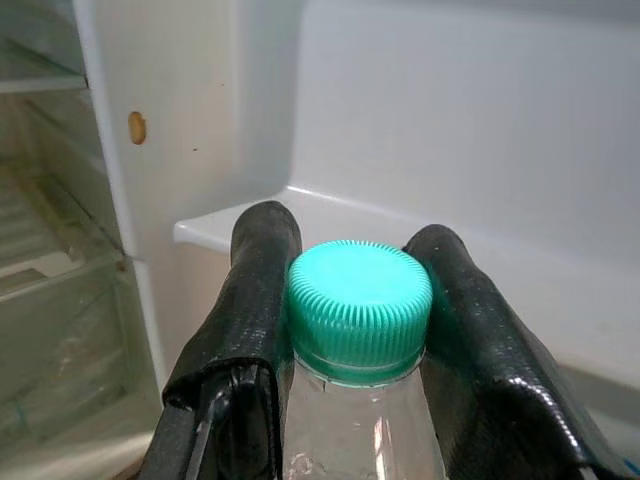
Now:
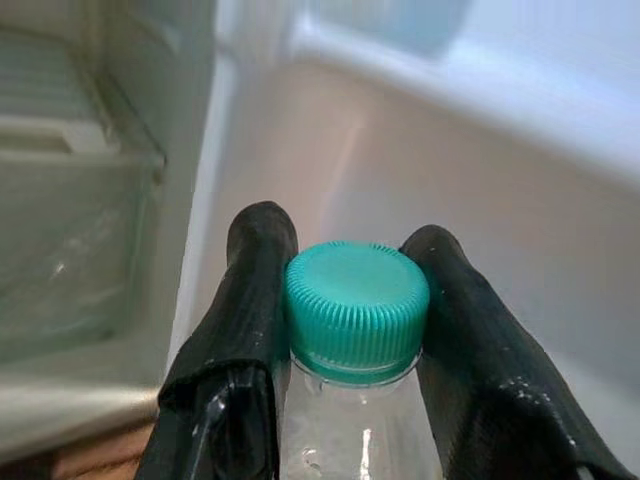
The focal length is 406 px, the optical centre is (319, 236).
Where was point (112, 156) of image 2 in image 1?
[79, 267]
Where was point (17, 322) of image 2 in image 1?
[44, 408]
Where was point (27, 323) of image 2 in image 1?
[53, 406]
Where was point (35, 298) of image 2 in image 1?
[53, 386]
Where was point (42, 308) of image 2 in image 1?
[61, 391]
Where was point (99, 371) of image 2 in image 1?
[122, 426]
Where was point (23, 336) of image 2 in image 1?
[53, 417]
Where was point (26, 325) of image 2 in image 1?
[52, 408]
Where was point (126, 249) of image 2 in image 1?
[114, 327]
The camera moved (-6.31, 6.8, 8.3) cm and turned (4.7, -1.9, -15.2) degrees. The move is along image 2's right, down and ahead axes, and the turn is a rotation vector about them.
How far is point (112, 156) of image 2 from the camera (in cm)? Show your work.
Match in image 1: (79, 267)
Lens distortion: small
Corrected for the turn = (79, 267) rotated by (-4.7, 1.9, 15.2) degrees = (92, 238)
Shift in y = 238 - 156 = 82 px
Pixels from centre = 238 - 236 = 2 px
Depth = (focal length * move down - pixels from centre * move ahead) / shift = (406 * 6.8 - 2 * 8.3) / 82 = (2760.8 - 16.6) / 82 = 2744.2 / 82 = 33.5 cm
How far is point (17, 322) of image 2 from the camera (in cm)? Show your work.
Match in image 1: (44, 408)
Lens distortion: small
Corrected for the turn = (44, 408) rotated by (-4.7, 1.9, 15.2) degrees = (15, 365)
Shift in y = 365 - 322 = 43 px
Pixels from centre = 365 - 236 = 129 px
Depth = (focal length * move down - pixels from centre * move ahead) / shift = (406 * 6.8 - 129 * 8.3) / 43 = (2760.8 - 1070.7) / 43 = 1690.1 / 43 = 39.3 cm
